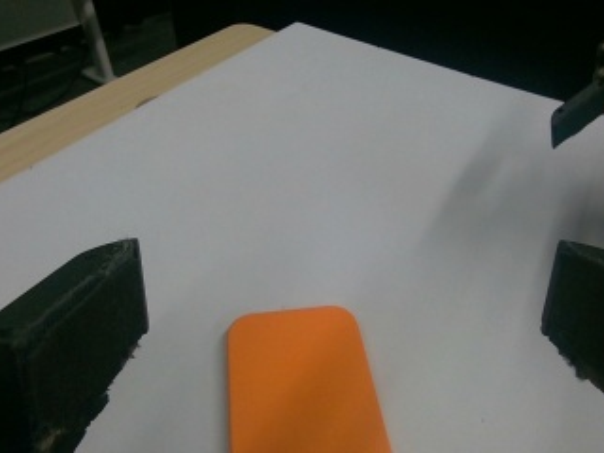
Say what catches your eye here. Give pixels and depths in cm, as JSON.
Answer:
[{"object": "case", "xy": [304, 384], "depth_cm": 21.0}]

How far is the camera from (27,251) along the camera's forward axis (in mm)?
274

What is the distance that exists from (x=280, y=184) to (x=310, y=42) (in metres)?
0.27

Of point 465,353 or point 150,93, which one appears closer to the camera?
point 465,353

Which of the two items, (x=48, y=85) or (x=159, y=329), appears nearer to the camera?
(x=159, y=329)

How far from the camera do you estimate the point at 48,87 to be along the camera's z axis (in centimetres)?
167.6

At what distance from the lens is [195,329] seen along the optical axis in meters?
0.24

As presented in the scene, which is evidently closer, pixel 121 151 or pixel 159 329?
pixel 159 329

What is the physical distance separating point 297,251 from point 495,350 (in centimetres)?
13.9

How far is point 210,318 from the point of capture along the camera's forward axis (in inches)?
9.73

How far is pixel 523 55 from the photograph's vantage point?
0.78m

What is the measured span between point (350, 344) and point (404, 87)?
32.7cm

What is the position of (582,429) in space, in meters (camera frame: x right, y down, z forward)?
(0.149, 0.108, 0.214)

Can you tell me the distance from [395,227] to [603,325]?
23.7 cm

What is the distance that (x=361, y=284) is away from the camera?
0.888 ft

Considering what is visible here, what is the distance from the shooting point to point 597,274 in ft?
0.24

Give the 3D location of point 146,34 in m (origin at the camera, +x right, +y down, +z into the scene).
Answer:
(-0.782, -0.963, 2.060)

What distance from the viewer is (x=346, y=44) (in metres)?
0.52
